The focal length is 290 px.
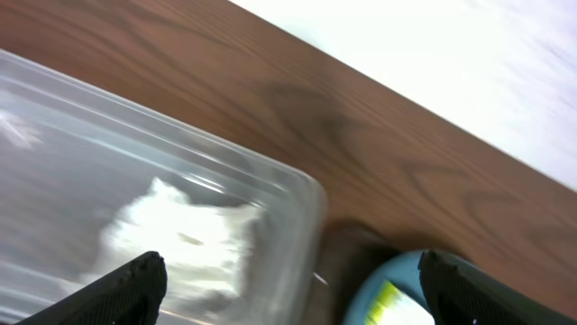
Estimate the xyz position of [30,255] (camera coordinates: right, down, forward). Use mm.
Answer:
(-209, 74, 232)

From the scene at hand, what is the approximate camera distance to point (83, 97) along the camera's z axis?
286 mm

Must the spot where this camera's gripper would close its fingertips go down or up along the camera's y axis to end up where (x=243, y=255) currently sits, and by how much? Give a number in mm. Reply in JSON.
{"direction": "down", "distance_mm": 52}

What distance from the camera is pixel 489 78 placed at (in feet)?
1.096

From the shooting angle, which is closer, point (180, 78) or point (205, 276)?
point (205, 276)

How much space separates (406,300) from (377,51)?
281 mm

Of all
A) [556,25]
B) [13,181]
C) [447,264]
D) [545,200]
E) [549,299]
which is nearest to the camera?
[447,264]

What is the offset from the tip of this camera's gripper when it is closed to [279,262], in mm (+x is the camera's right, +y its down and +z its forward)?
(-9, 62, 186)

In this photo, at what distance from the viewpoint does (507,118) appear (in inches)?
14.53

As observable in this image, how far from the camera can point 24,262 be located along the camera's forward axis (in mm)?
229

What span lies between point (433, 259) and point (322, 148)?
259mm

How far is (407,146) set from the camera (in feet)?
1.230

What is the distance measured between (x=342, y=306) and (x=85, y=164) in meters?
0.277

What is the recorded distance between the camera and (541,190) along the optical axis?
0.412 metres

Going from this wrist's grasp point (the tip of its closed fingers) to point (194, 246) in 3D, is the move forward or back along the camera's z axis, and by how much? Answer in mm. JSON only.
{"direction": "forward", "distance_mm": 165}

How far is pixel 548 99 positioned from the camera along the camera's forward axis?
1.072 ft

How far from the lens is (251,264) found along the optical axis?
27.2 centimetres

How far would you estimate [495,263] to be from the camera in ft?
1.152

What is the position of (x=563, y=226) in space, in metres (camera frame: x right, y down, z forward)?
(0.376, 0.087, 0.401)

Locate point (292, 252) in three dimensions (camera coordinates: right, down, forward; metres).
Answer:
(0.002, 0.088, 0.289)

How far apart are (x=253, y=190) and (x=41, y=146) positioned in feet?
0.643

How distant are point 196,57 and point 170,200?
0.557 ft

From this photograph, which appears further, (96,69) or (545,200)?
(545,200)

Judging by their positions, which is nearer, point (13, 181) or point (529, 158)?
point (13, 181)

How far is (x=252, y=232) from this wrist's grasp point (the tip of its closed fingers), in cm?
19.3

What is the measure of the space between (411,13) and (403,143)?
14.9 centimetres

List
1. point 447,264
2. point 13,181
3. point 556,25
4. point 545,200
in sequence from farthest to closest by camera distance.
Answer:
point 545,200 > point 556,25 > point 13,181 > point 447,264
